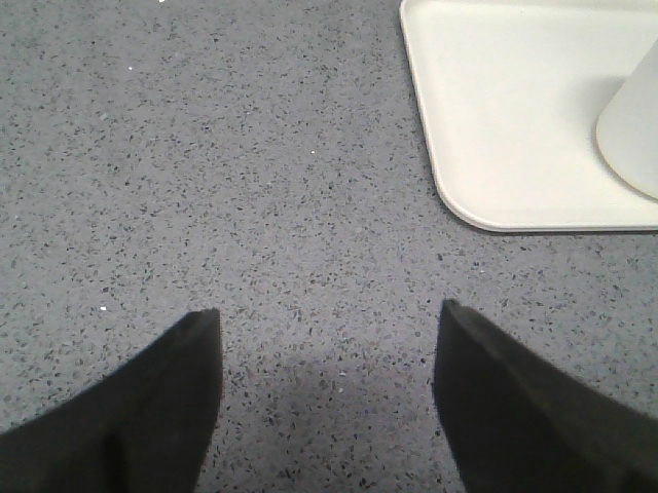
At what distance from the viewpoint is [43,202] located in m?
0.27

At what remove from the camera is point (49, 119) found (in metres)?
0.30

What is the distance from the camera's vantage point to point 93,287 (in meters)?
0.25

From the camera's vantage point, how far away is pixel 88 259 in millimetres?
257

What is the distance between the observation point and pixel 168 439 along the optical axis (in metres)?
0.09

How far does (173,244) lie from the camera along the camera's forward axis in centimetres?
26.6

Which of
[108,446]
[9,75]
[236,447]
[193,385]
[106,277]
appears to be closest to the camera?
[108,446]

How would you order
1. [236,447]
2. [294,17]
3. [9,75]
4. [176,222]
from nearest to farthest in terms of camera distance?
[236,447], [176,222], [9,75], [294,17]

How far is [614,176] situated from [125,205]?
11.64 inches

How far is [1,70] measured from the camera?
317mm

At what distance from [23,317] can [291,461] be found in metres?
0.14

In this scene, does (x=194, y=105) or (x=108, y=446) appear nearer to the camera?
(x=108, y=446)

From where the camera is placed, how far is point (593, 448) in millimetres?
65

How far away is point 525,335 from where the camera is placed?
260 millimetres

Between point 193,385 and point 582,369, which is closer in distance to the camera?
point 193,385

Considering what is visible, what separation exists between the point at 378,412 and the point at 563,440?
171mm

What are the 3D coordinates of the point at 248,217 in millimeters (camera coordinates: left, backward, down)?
(45, -280, -4)

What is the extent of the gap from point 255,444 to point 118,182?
0.16 meters

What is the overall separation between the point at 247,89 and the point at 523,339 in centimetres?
22.3

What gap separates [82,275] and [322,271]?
12.0 cm

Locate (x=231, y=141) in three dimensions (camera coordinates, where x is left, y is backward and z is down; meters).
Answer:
(0.059, -0.306, -0.050)

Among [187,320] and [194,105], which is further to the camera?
[194,105]

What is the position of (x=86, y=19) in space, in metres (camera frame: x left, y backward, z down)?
(0.167, -0.349, -0.141)
